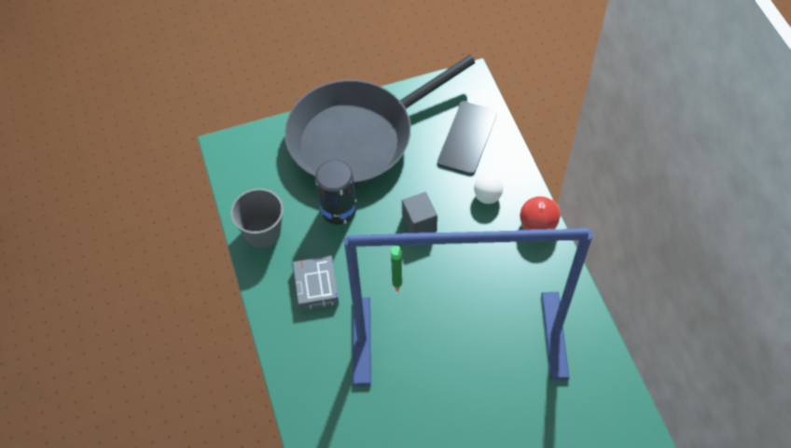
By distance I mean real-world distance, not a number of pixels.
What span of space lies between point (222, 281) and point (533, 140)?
3.350ft

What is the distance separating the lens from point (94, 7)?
3152 mm

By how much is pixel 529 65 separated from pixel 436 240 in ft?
5.990

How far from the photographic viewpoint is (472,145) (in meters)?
1.788

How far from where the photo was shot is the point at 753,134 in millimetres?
1523

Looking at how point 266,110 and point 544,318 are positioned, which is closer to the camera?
point 544,318

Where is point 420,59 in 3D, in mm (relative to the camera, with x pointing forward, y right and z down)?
(3012, 80, -532)

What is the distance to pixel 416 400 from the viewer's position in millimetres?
1539

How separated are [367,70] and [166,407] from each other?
1.230m

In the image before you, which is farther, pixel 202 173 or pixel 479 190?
pixel 202 173

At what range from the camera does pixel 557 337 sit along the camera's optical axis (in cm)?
157.6

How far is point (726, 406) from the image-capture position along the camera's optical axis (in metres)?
1.914

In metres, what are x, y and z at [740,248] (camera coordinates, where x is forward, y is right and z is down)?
(1.672, 0.618, 0.044)

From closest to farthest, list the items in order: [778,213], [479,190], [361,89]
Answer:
[778,213] → [479,190] → [361,89]

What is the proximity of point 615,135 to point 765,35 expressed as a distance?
0.663 metres

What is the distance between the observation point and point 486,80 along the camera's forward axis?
1.878 m

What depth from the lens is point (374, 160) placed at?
5.839 feet
